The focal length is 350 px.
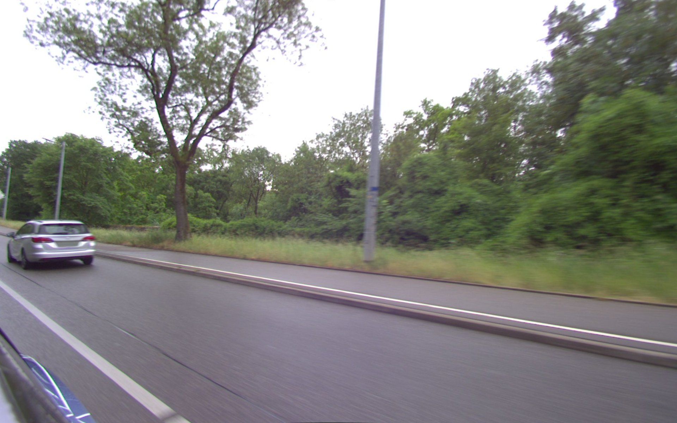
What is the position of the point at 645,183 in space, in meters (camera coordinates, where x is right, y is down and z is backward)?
(7.50, -0.63, -8.45)

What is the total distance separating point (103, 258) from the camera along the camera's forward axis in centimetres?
1042

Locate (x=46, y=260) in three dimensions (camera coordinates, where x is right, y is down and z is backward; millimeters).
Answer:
(-7680, 1311, -9414)

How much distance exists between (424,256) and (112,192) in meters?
45.1

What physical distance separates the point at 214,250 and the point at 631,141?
46.0ft

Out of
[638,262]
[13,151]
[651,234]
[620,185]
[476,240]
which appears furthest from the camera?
[13,151]

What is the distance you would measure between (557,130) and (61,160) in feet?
136

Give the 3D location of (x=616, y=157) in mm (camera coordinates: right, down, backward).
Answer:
(7320, -1331, -9074)

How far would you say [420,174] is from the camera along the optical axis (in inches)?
563

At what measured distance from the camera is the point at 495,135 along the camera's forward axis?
57.8 feet

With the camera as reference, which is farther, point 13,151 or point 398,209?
point 13,151

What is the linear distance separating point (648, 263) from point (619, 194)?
10.5 ft

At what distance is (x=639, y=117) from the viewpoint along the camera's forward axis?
8.78 metres

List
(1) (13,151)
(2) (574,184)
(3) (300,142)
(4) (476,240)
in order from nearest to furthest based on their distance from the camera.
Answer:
(2) (574,184), (4) (476,240), (3) (300,142), (1) (13,151)

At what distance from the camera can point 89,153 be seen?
117ft

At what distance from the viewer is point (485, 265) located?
809 centimetres

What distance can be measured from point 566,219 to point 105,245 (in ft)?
43.3

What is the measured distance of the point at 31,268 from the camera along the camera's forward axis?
9747mm

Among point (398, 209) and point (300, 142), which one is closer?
point (398, 209)

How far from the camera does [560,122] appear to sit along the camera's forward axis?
1233 cm

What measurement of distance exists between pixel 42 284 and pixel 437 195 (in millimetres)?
12480

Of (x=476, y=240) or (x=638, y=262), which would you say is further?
(x=476, y=240)

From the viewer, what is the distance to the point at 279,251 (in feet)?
40.2
